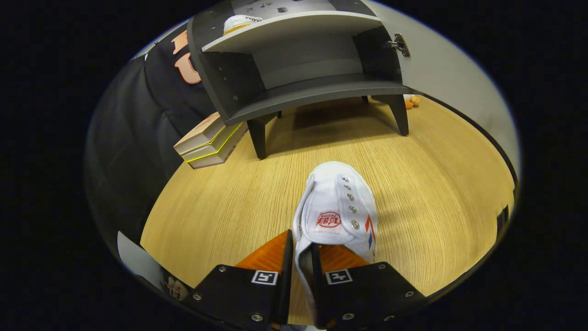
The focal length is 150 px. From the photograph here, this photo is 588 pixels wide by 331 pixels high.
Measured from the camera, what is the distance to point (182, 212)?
263 millimetres

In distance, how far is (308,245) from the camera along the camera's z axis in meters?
0.111

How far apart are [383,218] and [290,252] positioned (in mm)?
115

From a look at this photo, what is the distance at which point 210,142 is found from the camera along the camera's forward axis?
1.034 feet

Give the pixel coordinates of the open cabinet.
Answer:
(294, 92)

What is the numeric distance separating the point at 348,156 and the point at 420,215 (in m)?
0.157

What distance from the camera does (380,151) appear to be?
0.751ft

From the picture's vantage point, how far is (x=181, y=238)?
0.668 ft

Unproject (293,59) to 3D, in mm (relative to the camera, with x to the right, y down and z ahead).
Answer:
(-14, -380, 325)

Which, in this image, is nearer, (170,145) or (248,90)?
(248,90)

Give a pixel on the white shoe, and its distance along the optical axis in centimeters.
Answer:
[338, 209], 13.0 centimeters

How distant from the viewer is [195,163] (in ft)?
1.243

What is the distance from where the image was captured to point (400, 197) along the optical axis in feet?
0.515

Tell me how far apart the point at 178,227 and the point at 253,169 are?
0.236 m

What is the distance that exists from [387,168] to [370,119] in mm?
182

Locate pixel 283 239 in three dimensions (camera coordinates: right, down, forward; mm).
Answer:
(-14, 71, 124)

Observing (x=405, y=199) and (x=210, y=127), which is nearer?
(x=405, y=199)

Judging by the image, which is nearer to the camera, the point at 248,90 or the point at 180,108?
the point at 248,90

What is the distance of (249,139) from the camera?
420mm
